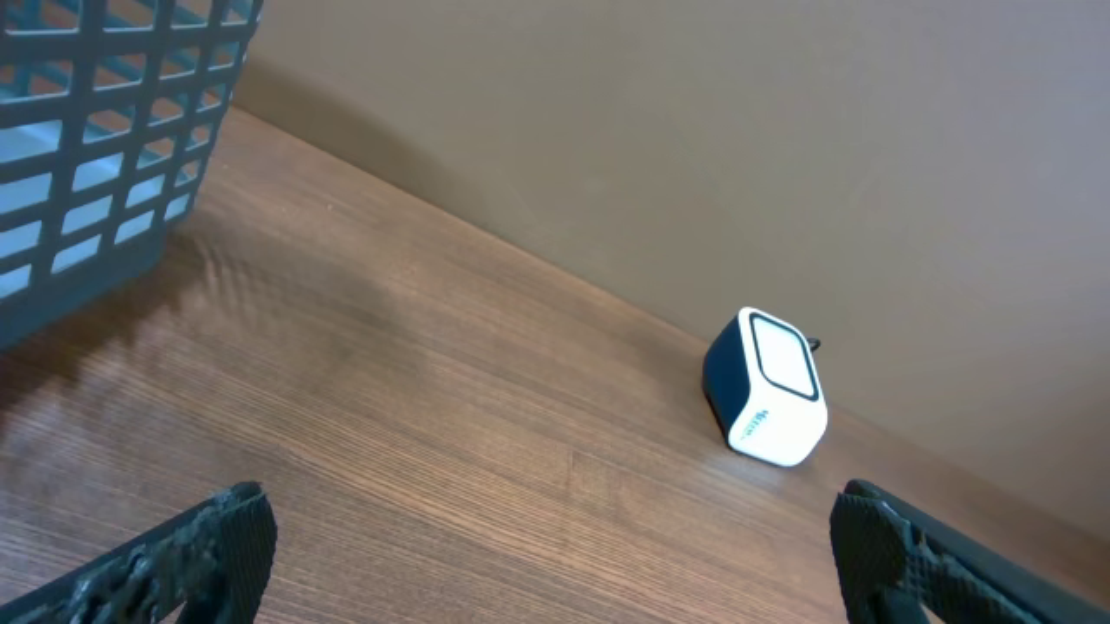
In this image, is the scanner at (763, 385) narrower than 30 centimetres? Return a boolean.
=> True
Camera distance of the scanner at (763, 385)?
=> 47.7 centimetres.
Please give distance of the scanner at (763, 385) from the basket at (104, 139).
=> 45.7 centimetres.
